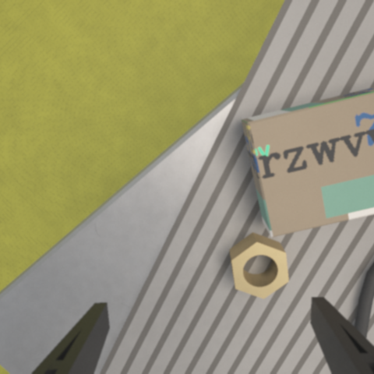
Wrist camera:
(1) Give me the depth of the nut at (265, 278). Give it in centimeters. Number only.
Solution: 18.1
(2) Is the box at (351, 154) less than 20 centimeters away from where the picture was taken? (Y/N)
Solution: Y
(3) Depth of the spot at pixel (138, 239) from the viewer (centimeters)? Number only.
Solution: 18.6
(4) How far does the camera sit from the spot at pixel (137, 337) (centimeters)? Number only.
Solution: 19.8
(5) the camera and the spot at pixel (148, 40) more than 50 centimeters apart? (Y/N)
Solution: Y
(6) Distance from the nut at (265, 278) to the box at (351, 154) (centimeters)? Number only.
Solution: 7.3
(7) Identify whichever of the spot at pixel (135, 183) and the spot at pixel (68, 120) lies farther from the camera.
Solution: spot at pixel (68, 120)
